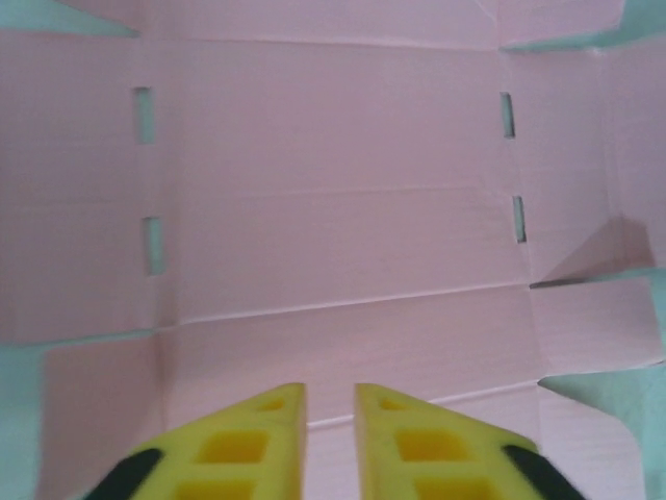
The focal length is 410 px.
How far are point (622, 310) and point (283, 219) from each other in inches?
6.28

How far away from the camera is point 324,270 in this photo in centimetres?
15.2

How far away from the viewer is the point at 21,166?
130 mm

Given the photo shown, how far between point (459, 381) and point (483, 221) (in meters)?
0.066

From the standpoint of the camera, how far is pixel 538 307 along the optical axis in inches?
6.84

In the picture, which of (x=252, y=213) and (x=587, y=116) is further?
(x=587, y=116)

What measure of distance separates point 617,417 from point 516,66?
6.38 inches

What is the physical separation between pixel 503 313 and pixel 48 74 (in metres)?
0.189

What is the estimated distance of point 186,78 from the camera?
14.4 cm

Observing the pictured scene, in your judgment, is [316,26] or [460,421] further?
[316,26]

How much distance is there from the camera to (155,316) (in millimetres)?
137

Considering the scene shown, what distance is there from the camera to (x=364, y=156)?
0.159 metres

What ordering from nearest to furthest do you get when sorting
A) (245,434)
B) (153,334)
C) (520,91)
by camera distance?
(245,434) < (153,334) < (520,91)

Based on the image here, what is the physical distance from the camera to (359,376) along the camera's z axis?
6.01 inches

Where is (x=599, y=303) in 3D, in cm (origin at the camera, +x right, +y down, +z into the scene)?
(12.2, 2.3, 18.2)

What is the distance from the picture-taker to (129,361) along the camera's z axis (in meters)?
0.133

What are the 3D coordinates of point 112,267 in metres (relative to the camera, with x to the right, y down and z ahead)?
(-0.071, 0.005, 0.135)
